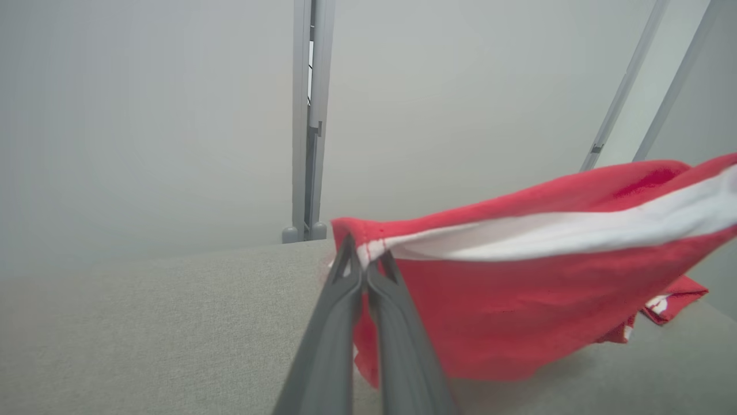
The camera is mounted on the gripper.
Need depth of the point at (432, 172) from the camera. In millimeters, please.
795mm

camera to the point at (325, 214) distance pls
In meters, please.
0.741m

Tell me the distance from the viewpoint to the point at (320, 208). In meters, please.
0.730m

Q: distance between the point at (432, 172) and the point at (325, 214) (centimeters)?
32.0cm

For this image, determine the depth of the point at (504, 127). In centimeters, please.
80.9cm

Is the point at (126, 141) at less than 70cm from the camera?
Yep

